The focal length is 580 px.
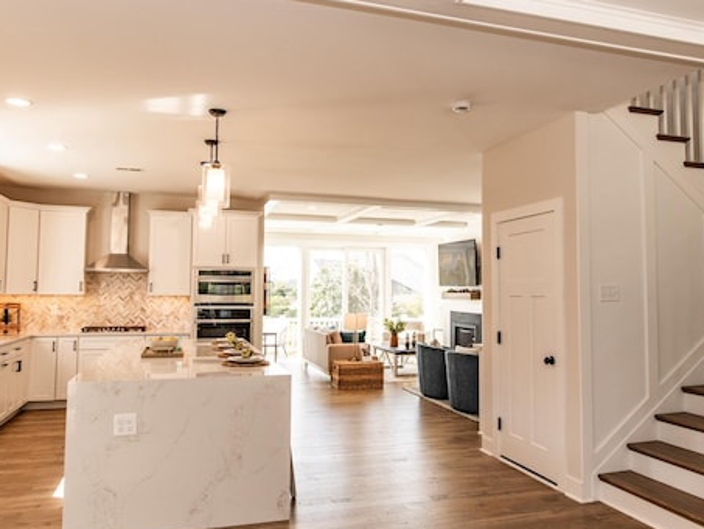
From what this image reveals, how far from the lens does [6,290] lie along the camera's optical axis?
6.78 meters

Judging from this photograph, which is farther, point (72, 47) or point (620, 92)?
point (620, 92)

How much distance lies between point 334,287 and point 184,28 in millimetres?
10191

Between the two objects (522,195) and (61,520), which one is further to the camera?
(522,195)

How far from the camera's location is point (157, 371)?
381cm

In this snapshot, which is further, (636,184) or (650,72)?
(636,184)

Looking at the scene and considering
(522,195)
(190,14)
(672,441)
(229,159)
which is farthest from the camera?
(229,159)

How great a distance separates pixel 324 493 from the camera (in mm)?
4094

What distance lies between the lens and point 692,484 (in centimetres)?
348

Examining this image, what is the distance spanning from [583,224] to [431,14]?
2.05m

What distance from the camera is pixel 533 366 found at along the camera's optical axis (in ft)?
14.8

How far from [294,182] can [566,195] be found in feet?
11.3

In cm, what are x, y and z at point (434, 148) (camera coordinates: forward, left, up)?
(512, -73, 103)

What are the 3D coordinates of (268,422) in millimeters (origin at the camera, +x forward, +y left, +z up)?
(3672, 525, -988)

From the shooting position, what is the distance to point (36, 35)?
293 cm

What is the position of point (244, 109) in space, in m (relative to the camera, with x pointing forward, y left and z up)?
(4.08, 0.75, 1.09)

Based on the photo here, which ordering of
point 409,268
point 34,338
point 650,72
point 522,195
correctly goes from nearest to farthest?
point 650,72 → point 522,195 → point 34,338 → point 409,268

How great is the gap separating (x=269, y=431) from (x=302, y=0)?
250 cm

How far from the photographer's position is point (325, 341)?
9.47 meters

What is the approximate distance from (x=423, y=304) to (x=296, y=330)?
10.0 ft

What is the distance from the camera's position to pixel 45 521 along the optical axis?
3.63 metres

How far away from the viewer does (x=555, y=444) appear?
4.22 meters

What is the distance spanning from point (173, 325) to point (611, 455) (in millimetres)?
5613
